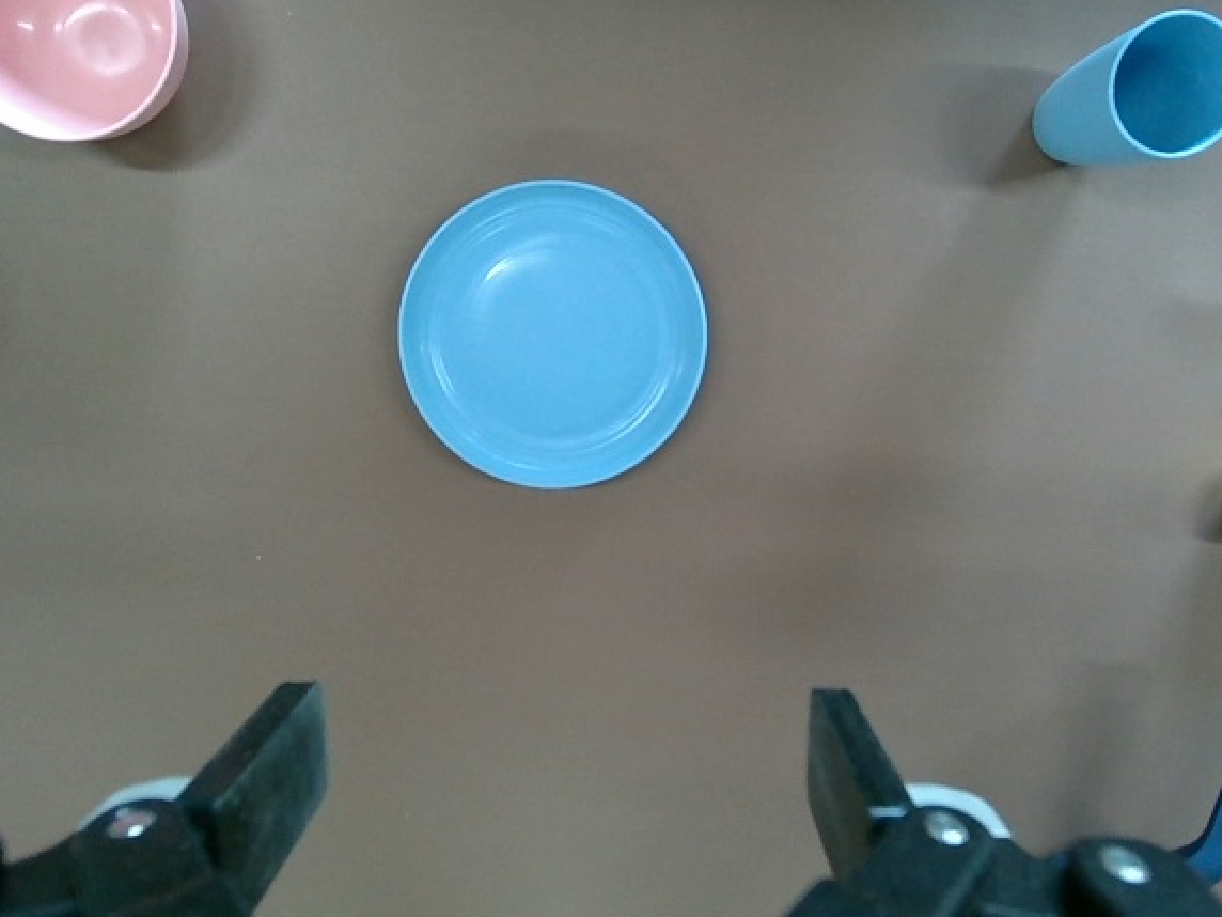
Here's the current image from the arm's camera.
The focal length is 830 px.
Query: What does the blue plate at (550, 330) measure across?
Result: 20.0 centimeters
